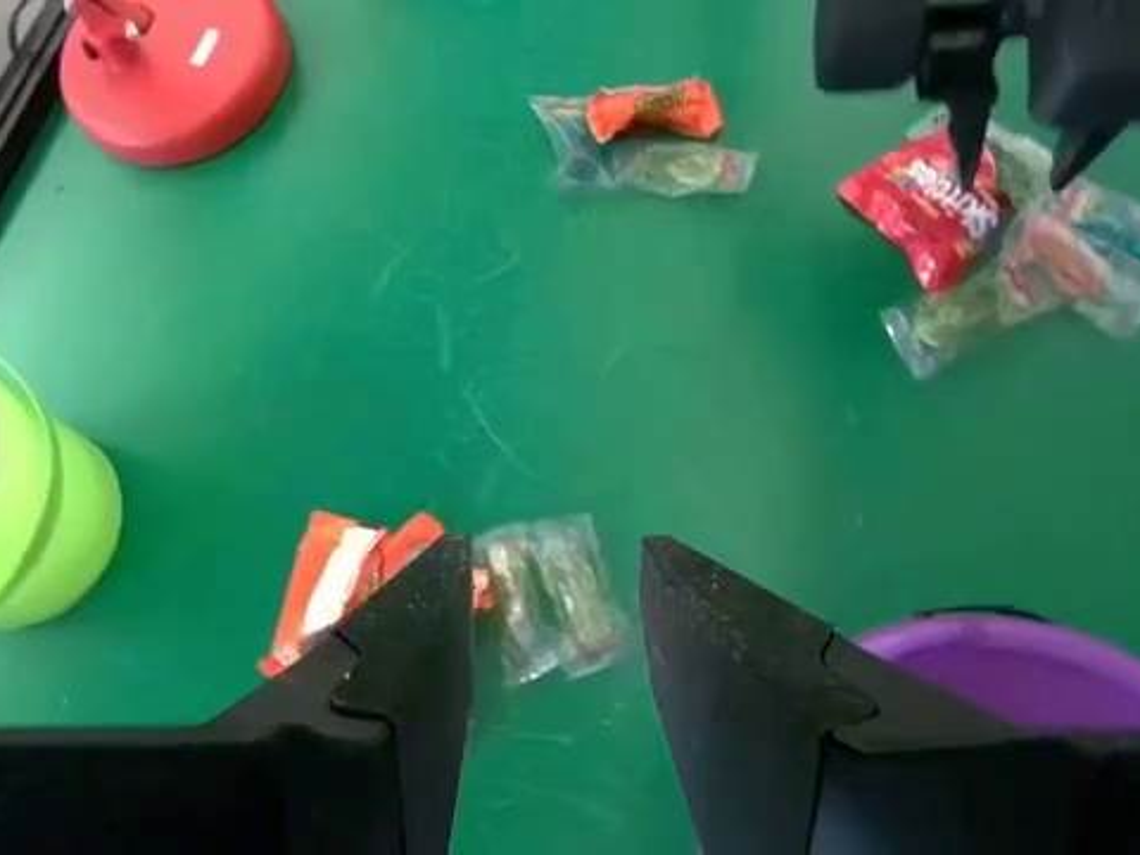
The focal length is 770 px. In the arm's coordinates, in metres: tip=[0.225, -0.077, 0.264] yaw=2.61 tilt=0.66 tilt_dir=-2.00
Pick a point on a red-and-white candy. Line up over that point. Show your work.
Red-and-white candy: at (345, 583)
Spot straight below the gripper: (561, 647)
Gap right in the image ~ -0.104 m
Gap up in the image ~ 0.031 m
Image right, in the arm's axes = (cos(yaw), sin(yaw)) = (cos(2.61), sin(2.61)) = (-0.862, 0.507)
Image up, in the arm's axes = (-sin(yaw), cos(yaw)) = (-0.507, -0.862)
Move = gap right * image right + gap up * image up = -0.104 * (-0.862, 0.507) + 0.031 * (-0.507, -0.862) = (0.074, -0.079) m
New position = tip + move = (0.225, -0.077) + (0.074, -0.079) = (0.299, -0.156) m
Distance to move = sqrt(0.074**2 + (-0.079)**2) = 0.108 m
Lined up before the move (within 0.02 m)? 0.108 >= 0.02, so no
